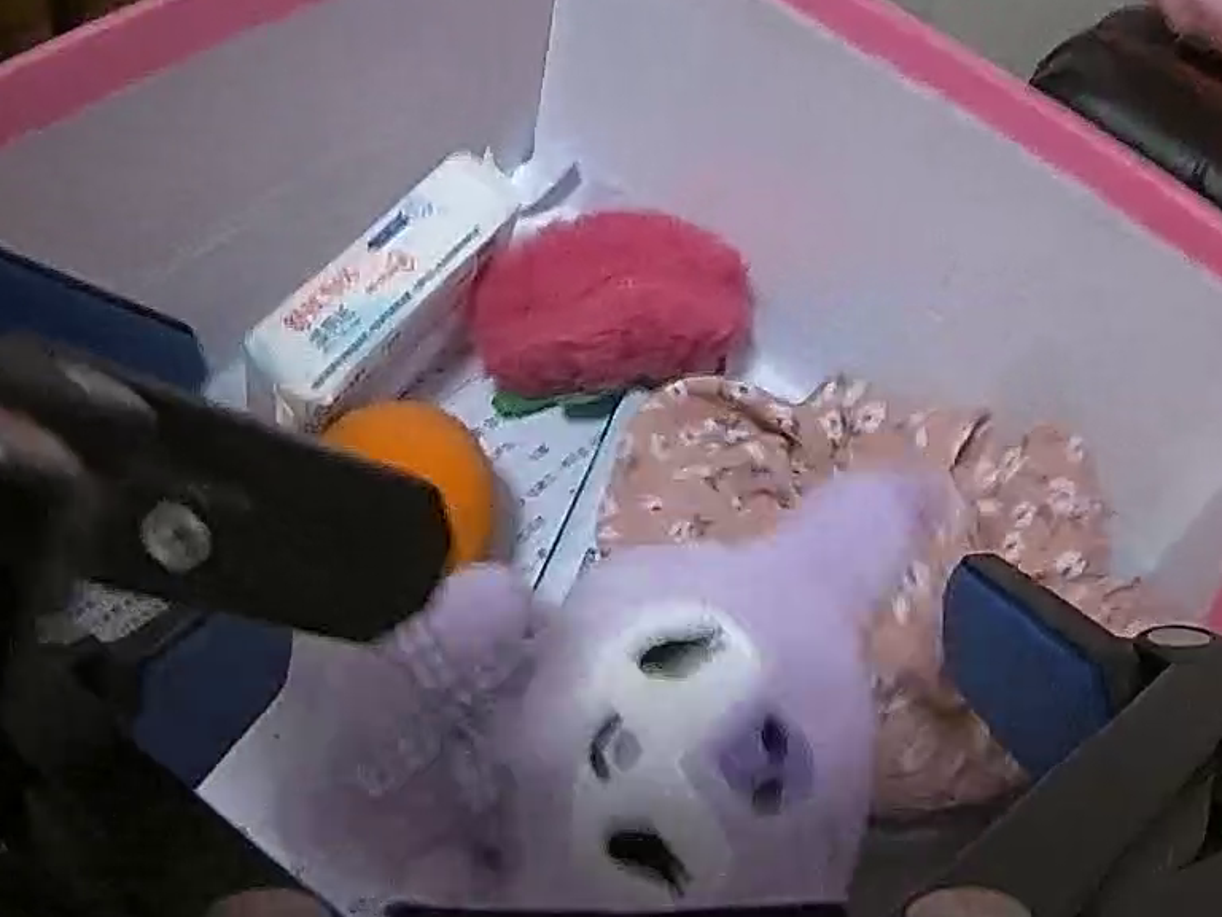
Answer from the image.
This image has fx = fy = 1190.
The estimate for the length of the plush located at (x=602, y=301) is 6.4 centimeters.
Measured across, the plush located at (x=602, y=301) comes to 4.0 centimeters.
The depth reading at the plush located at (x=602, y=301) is 25.8 centimeters.
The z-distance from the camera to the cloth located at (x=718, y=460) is 22.9 centimeters.
